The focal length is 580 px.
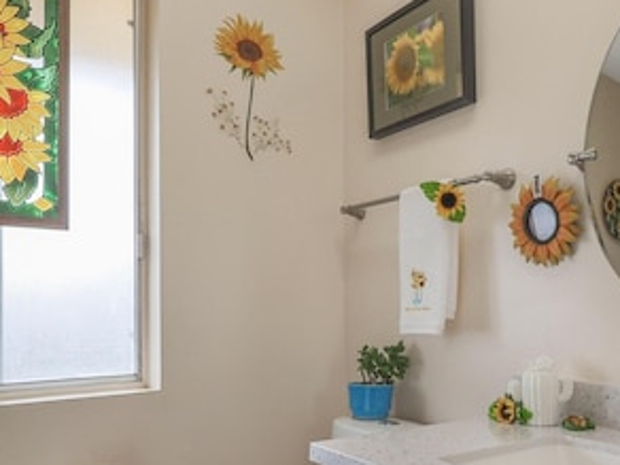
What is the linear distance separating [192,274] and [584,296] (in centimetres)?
110

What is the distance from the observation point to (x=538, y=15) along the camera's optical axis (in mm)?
1406

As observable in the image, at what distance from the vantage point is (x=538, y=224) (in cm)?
132

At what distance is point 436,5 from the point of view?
1682 mm

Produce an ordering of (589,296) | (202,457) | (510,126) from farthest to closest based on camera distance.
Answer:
(202,457)
(510,126)
(589,296)

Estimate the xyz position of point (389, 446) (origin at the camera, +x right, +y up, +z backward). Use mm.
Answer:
(156, -415, -1069)

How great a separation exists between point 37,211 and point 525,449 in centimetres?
139

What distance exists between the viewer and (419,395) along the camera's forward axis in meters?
1.66

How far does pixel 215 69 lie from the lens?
1.87 m

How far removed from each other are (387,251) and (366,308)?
0.71ft

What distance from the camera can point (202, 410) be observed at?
1730 mm

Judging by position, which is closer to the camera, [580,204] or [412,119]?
[580,204]

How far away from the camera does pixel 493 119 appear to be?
4.92ft

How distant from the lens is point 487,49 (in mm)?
1533

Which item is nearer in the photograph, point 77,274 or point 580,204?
point 580,204

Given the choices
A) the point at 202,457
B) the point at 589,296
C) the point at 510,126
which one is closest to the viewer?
the point at 589,296

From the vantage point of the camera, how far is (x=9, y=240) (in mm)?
1664

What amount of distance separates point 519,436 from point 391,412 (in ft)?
2.09

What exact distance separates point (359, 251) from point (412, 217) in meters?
0.41

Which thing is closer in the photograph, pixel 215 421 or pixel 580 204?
pixel 580 204

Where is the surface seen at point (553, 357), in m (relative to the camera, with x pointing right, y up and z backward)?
(0.57, -0.30, -1.28)

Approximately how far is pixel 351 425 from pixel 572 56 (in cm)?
111

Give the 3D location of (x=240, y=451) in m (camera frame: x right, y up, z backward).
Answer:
(-0.21, -0.69, -1.77)
